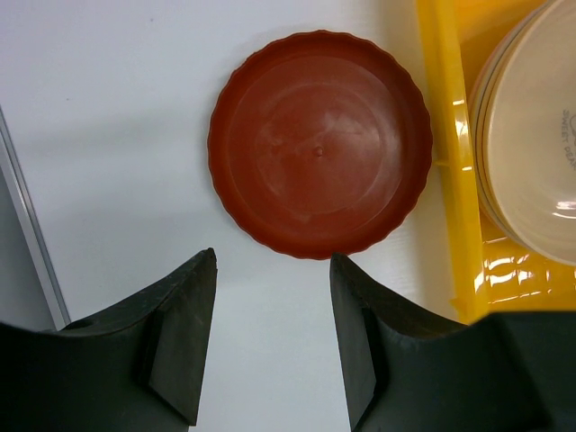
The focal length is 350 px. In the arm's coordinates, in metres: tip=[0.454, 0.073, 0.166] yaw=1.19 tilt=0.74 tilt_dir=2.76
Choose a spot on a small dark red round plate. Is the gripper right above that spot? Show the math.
Small dark red round plate: pixel (320, 135)
Spot straight below the gripper: (282, 214)
Error right in the picture ≈ 0.032 m
Error up in the picture ≈ 0.063 m
Picture right, in the arm's axes = (cos(yaw), sin(yaw)) = (cos(1.19), sin(1.19)) = (0.372, 0.928)
Picture up, in the arm's axes = (-sin(yaw), cos(yaw)) = (-0.928, 0.372)
Move = error right × picture right + error up × picture up = 0.032 × (0.372, 0.928) + 0.063 × (-0.928, 0.372) = (-0.047, 0.053) m
Target = tip + move = (0.454, 0.073) + (-0.047, 0.053) = (0.407, 0.126) m
Length of the move = √((-0.047)² + 0.053²) = 0.071 m
Lined up (within 0.02 m)? 0.071 ≥ 0.02, so no
